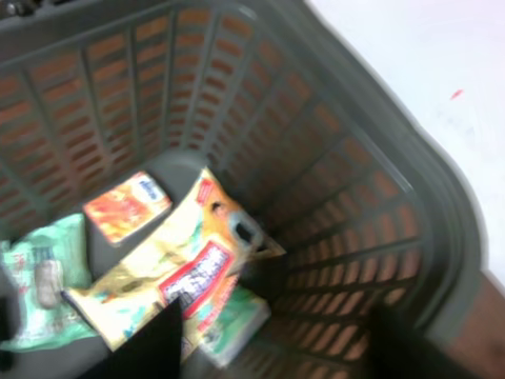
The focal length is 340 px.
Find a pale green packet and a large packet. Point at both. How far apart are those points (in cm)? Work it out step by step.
Pale green packet: pixel (43, 262), depth ≈ 32.5 cm
Large packet: pixel (183, 264), depth ≈ 36.1 cm
Gap in the image plane ≈ 12.6 cm
Depth gap = 36.1 − 32.5 = 3.6 cm
Distance = √(gap in the image plane² + depth gap²) = √(12.6² + 3.6²) = 13.1 cm
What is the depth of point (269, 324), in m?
0.360
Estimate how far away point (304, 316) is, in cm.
32.2
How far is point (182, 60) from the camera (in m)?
0.294
